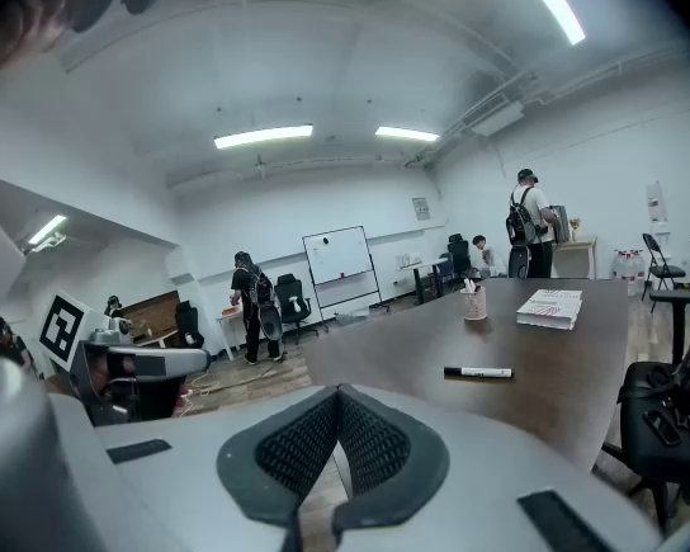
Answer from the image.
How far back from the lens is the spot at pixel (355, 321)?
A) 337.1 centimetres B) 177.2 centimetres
A) 337.1 centimetres
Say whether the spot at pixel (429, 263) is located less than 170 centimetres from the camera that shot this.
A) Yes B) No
B) No
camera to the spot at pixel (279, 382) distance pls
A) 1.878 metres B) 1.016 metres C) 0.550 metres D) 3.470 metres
A) 1.878 metres
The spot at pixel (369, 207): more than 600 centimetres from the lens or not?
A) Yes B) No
B) No
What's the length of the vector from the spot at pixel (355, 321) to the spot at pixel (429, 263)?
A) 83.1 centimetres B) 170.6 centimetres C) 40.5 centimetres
B) 170.6 centimetres
